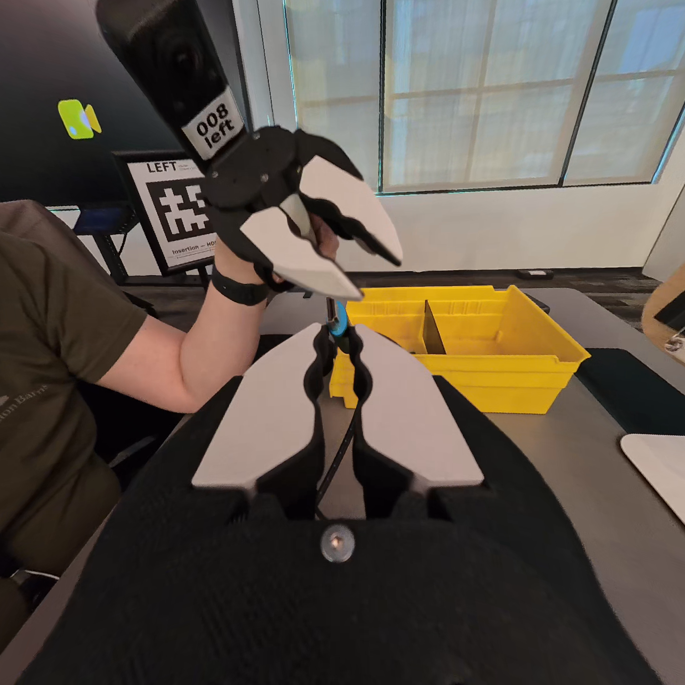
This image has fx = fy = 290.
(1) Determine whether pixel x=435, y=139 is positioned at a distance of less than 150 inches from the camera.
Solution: yes
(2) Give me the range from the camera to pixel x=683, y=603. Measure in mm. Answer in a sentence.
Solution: Pixel x=683, y=603 has a depth from the camera of 217 millimeters.
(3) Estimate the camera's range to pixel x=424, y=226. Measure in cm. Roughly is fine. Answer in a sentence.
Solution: Along the camera's viewing axis, pixel x=424, y=226 is 271 centimeters out.
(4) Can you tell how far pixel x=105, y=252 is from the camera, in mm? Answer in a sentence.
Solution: The depth of pixel x=105, y=252 is 1650 millimeters.
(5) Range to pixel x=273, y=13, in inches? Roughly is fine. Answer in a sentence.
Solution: Pixel x=273, y=13 is at a depth of 82 inches.
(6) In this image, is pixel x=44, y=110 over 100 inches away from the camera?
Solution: no
